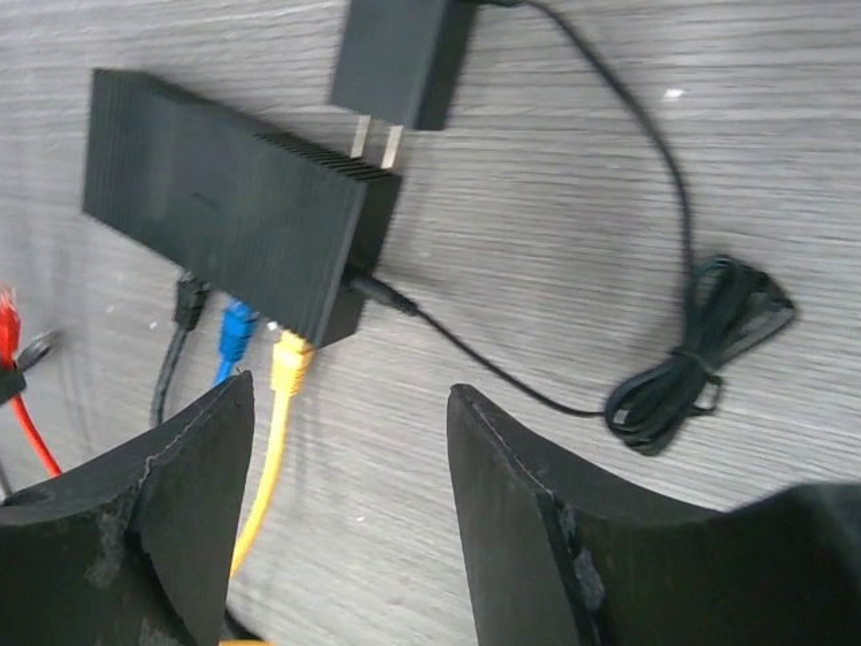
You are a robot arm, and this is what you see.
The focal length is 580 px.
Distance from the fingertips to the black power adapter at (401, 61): 102 millimeters.
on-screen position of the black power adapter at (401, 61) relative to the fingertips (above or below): Above.
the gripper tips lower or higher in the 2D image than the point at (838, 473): Higher.
